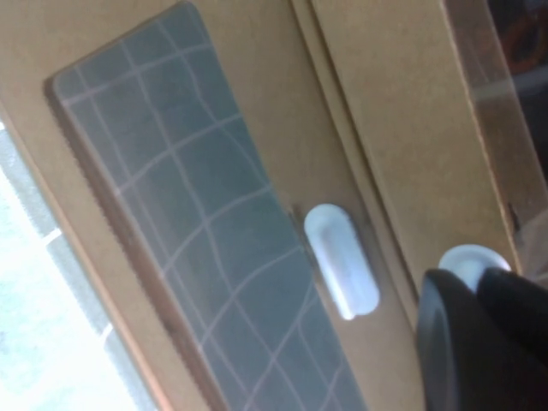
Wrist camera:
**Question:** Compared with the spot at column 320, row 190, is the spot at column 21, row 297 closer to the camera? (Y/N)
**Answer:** N

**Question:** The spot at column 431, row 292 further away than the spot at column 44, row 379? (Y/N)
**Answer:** N

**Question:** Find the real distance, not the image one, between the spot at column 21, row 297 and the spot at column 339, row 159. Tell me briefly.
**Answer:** Straight-line distance, the spot at column 21, row 297 to the spot at column 339, row 159: 13.8 centimeters.

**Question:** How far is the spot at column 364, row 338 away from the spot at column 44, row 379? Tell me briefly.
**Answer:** Straight-line distance, the spot at column 364, row 338 to the spot at column 44, row 379: 12.7 centimeters.

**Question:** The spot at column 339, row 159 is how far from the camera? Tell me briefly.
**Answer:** The spot at column 339, row 159 has a depth from the camera of 15.3 centimeters.

